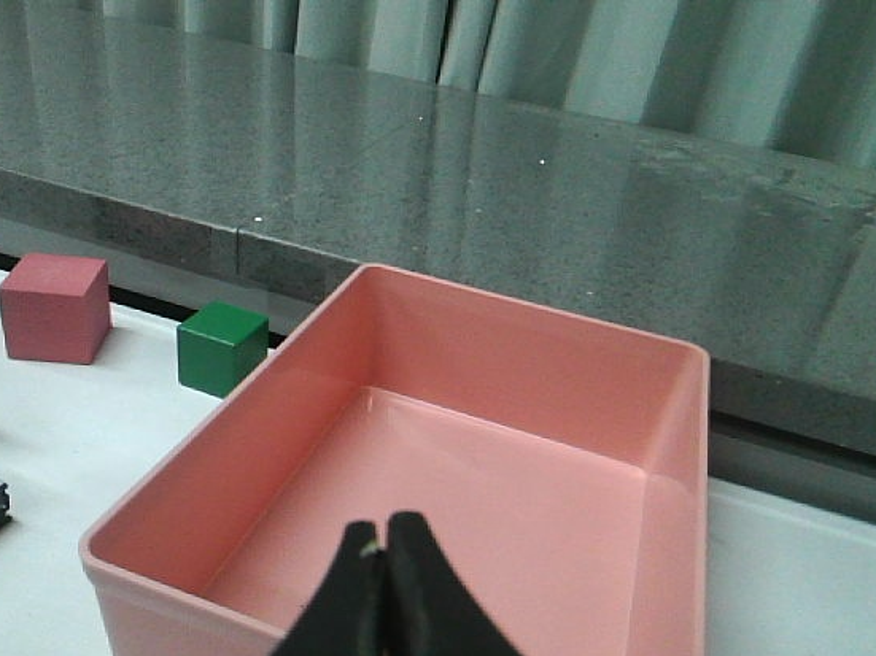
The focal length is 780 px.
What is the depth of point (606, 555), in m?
0.473
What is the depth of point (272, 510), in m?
0.466
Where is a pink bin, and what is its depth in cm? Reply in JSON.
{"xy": [639, 524], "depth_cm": 50.0}
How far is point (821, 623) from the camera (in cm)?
45.2
